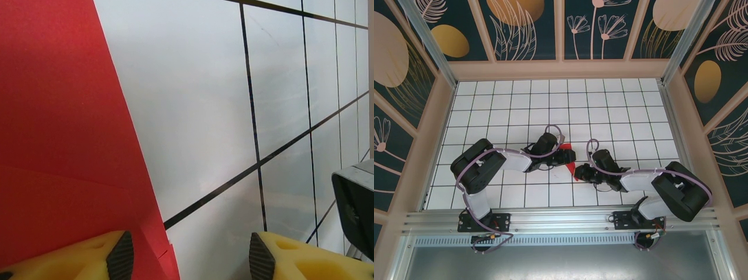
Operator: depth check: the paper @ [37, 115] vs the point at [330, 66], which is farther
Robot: point at [330, 66]
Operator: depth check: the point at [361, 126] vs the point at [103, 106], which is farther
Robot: point at [361, 126]
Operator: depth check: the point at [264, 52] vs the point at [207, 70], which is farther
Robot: point at [264, 52]
